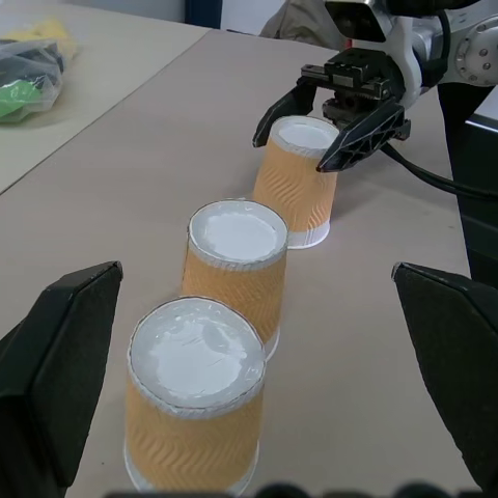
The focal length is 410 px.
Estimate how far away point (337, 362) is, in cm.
24.6
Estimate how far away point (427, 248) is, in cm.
33.1
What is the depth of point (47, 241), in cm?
30.2
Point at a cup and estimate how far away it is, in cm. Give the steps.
Position in the image: (196, 353)
Endpoints: (127, 392), (262, 398)
Size in the image = sqrt((262 - 127)**2 + (398 - 392)**2) = 135 px
True size ~ 4.9 cm
Depth = focal length * true size / size in the image = 410 * 4.9 / 135 = 14.9 cm
